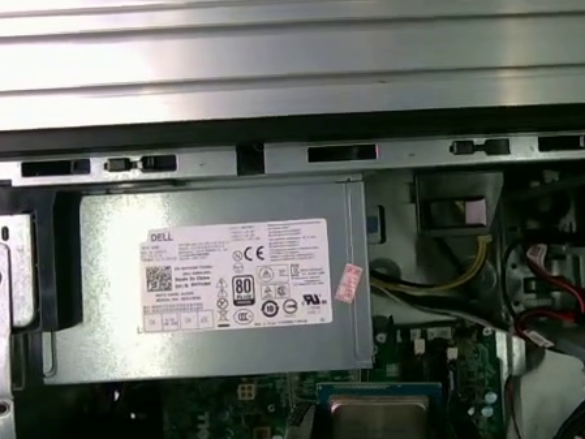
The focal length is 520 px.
Query: Does the power supply surpass 17 centimetres in width? Return a boolean.
Result: False
Query: Depth estimate for the power supply, please. I need it in centimeters. Just the number.
Result: 20.9
Query: What size is the power supply along its longest edge? I need it in centimeters. Just the number.
Result: 10.7
